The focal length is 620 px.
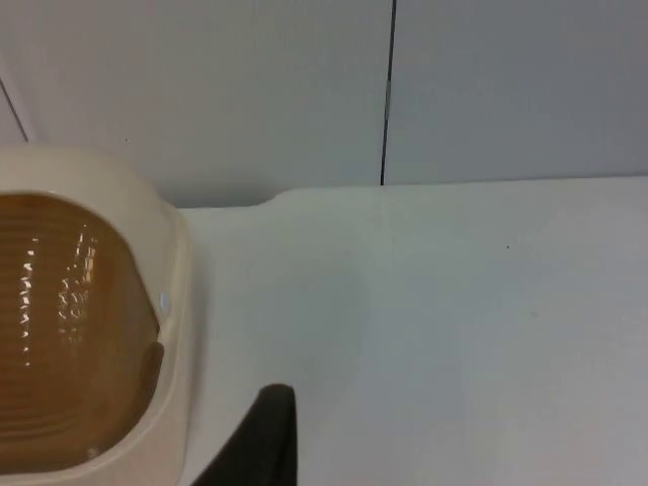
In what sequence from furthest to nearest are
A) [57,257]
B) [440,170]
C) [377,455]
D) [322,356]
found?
[440,170] > [322,356] > [377,455] > [57,257]

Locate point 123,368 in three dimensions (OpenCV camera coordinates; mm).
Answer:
(-131, 71, 408)

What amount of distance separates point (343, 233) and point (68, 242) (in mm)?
366

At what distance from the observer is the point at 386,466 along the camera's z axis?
511 mm

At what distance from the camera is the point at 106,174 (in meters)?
0.416

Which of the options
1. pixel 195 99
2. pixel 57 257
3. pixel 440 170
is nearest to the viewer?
pixel 57 257

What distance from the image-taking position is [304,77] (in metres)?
0.638

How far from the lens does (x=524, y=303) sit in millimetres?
627

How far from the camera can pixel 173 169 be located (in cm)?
72.7

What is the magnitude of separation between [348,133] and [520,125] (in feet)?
0.633

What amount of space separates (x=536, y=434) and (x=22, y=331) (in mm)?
406

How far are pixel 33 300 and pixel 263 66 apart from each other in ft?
1.164

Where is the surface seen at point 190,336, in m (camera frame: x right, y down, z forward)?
(-0.116, 0.067, 0.545)

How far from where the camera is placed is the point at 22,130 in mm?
677

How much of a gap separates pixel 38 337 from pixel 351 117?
420 mm

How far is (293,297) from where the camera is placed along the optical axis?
2.091 ft

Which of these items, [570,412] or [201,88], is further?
[201,88]

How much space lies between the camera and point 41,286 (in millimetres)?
377

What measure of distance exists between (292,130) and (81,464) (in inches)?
16.75

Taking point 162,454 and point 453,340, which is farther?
point 453,340

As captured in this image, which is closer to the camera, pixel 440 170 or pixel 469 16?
pixel 469 16

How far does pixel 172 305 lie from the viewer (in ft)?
1.496

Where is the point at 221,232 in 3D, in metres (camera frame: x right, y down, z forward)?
(-0.116, -0.033, 0.706)
